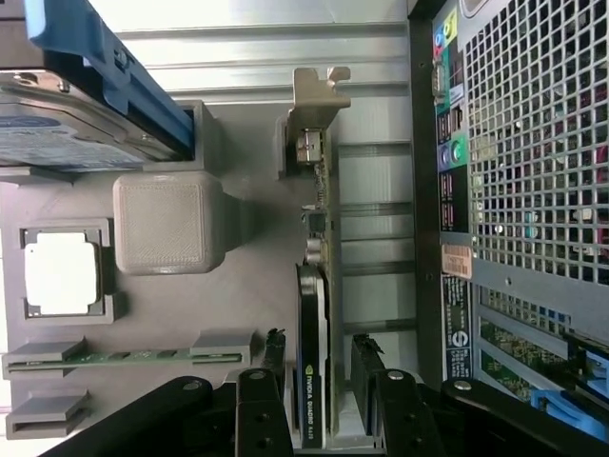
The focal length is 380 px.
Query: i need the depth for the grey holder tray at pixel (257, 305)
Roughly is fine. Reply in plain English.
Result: It's 25 cm away.
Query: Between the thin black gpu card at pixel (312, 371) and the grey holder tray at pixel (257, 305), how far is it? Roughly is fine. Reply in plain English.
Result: That's roughly 8 cm.
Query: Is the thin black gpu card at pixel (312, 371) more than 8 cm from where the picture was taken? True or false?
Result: True
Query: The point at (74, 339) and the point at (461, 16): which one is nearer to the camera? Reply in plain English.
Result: The point at (461, 16), by the look of it.
